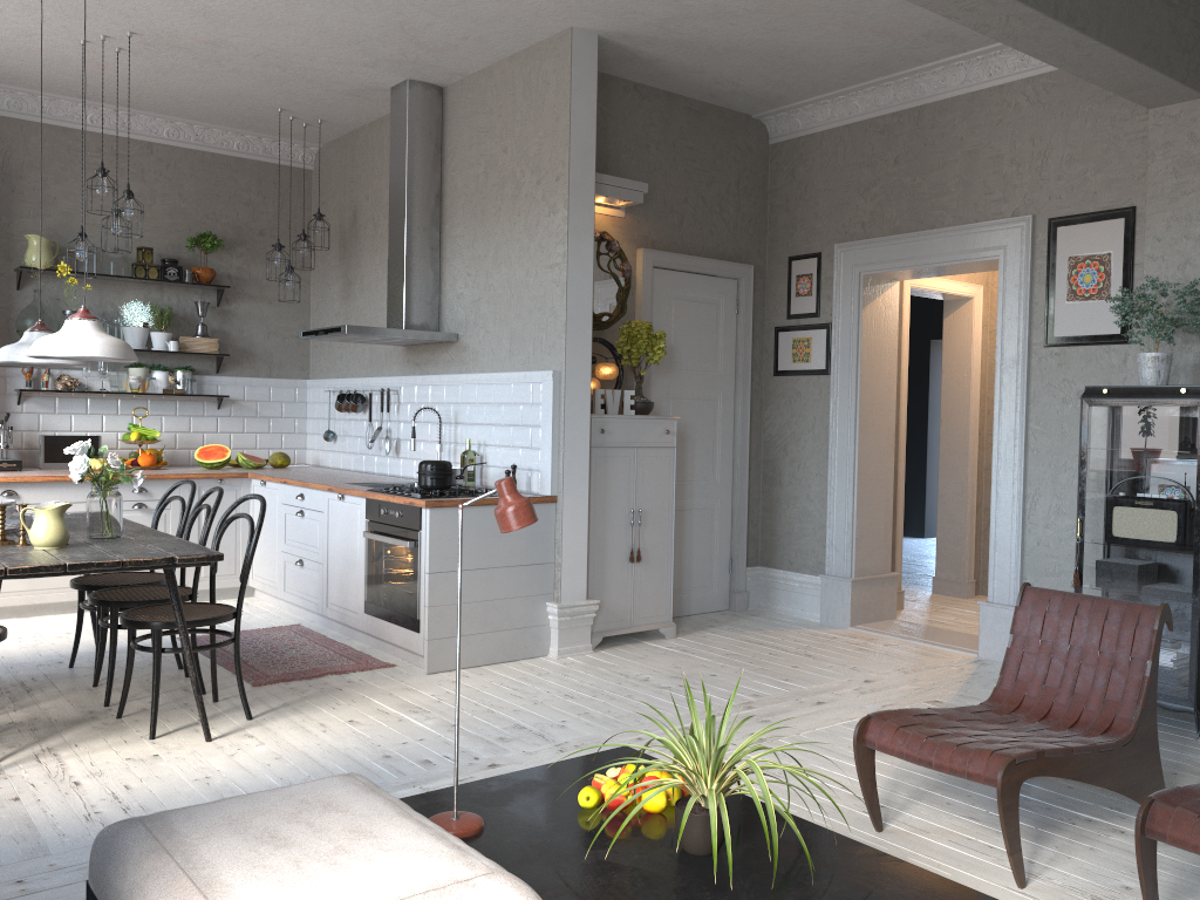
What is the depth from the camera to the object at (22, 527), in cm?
402.6
